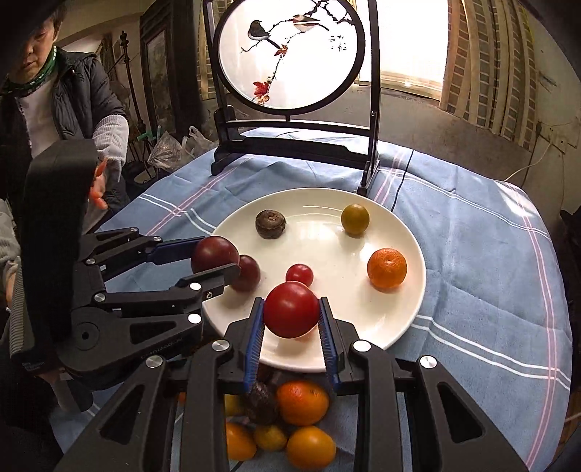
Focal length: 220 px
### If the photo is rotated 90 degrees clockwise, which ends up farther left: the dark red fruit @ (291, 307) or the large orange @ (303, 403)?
The large orange.

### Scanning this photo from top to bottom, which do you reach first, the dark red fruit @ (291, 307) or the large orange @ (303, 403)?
The dark red fruit.

